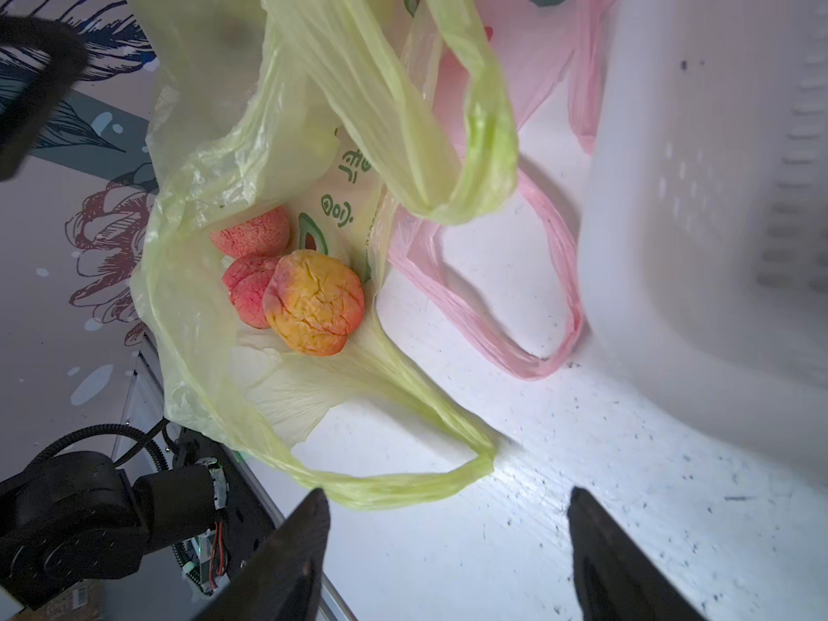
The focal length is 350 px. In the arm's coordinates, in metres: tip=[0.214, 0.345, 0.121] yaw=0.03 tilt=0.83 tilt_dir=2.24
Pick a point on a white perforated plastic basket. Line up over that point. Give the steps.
White perforated plastic basket: pixel (762, 223)
Spot straight below the gripper: (561, 440)
Offset right in the image ≈ 0.091 m
Offset up in the image ≈ 0.093 m
Image right, in the arm's axes = (cos(yaw), sin(yaw)) = (cos(0.03), sin(0.03)) = (1.000, 0.030)
Image up, in the arm's axes = (-sin(yaw), cos(yaw)) = (-0.030, 1.000)
Move = offset right × image right + offset up × image up = 0.091 × (1.000, 0.030) + 0.093 × (-0.030, 1.000) = (0.088, 0.096) m
Goal = tip + move = (0.214, 0.345) + (0.088, 0.096) = (0.302, 0.441) m
Length of the move = √(0.088² + 0.096²) = 0.130 m
Lined up before the move (within 0.02 m)? 0.130 ≥ 0.02, so no
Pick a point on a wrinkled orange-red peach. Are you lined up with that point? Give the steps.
Wrinkled orange-red peach: pixel (314, 296)
Spot straight below the gripper: (561, 440)
Offset right in the image ≈ -0.145 m
Offset up in the image ≈ 0.079 m
Image right, in the arm's axes = (cos(yaw), sin(yaw)) = (cos(0.03), sin(0.03)) = (1.000, 0.030)
Image up, in the arm's axes = (-sin(yaw), cos(yaw)) = (-0.030, 1.000)
Move = offset right × image right + offset up × image up = -0.145 × (1.000, 0.030) + 0.079 × (-0.030, 1.000) = (-0.147, 0.075) m
Goal = tip + move = (0.214, 0.345) + (-0.147, 0.075) = (0.067, 0.420) m
Length of the move = √((-0.147)² + 0.075²) = 0.165 m
Lined up (within 0.02 m)? 0.165 ≥ 0.02, so no
